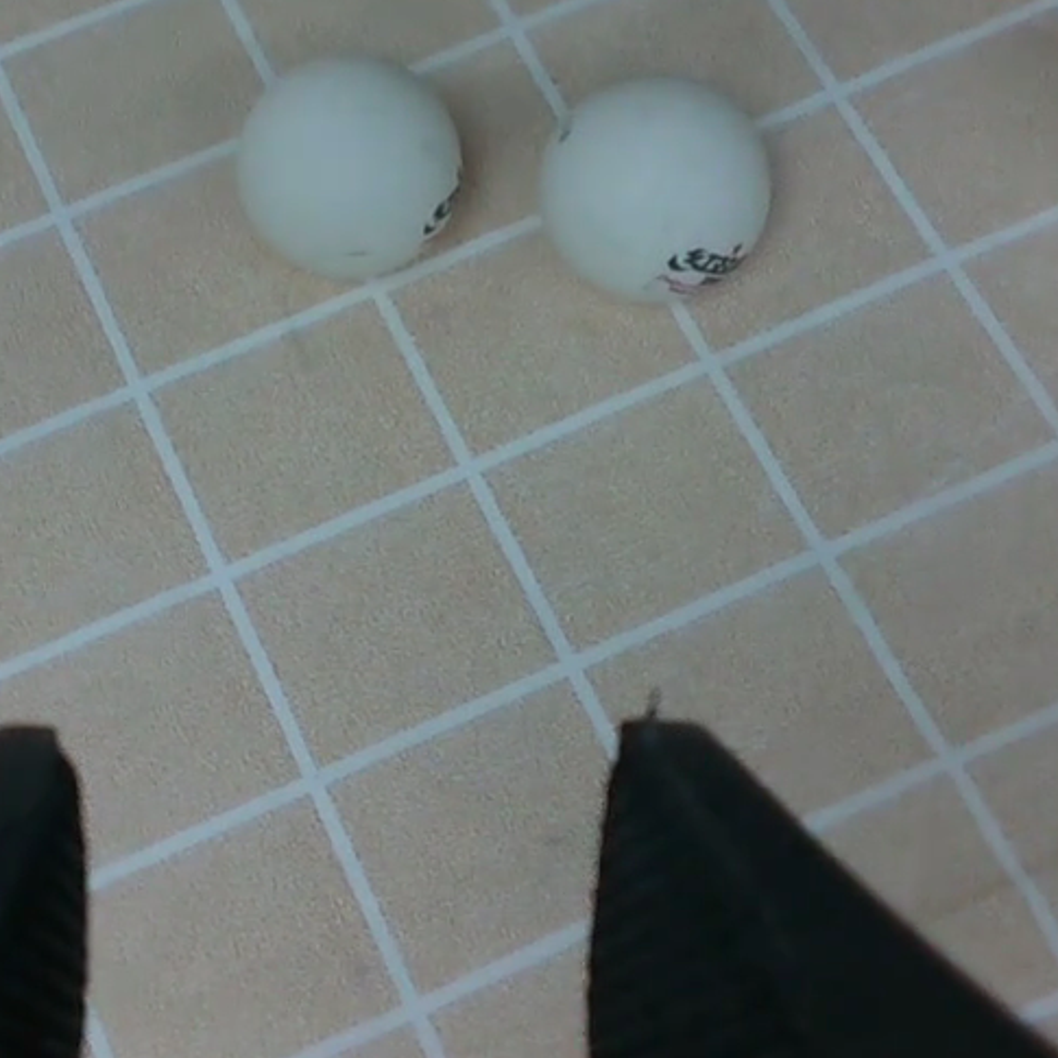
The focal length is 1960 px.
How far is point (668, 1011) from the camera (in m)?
0.099
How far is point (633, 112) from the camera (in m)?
0.334
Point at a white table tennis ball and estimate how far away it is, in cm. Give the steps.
Location: (659, 162)
Endpoints: (539, 190), (768, 190)
Apparent size = 768 - 539 = 229 px
True size ≈ 3.8 cm
Depth = focal length · true size / apparent size = 1960 · 3.8 / 229 = 32.5 cm
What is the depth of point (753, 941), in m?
0.088
